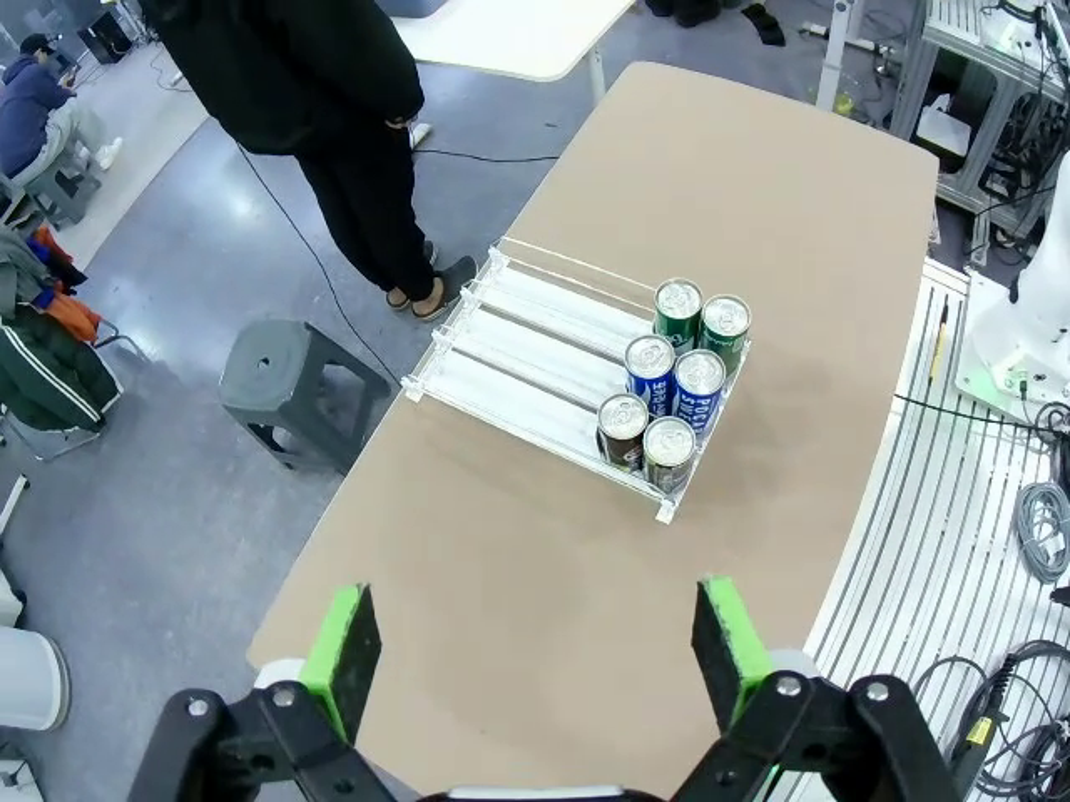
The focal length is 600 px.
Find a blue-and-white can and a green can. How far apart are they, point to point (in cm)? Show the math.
Blue-and-white can: at (647, 358), depth ≈ 60.2 cm
Green can: at (726, 313), depth ≈ 60.6 cm
Difference in the image plane ≈ 10.0 cm
Depth difference = 60.6 - 60.2 = 0.4 cm
Distance = sqrt(difference in the image plane^2 + depth difference^2) = sqrt(10.0^2 + 0.4^2) = 10.0 cm
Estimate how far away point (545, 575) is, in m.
0.672
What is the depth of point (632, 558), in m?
0.664
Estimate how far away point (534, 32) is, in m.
1.107
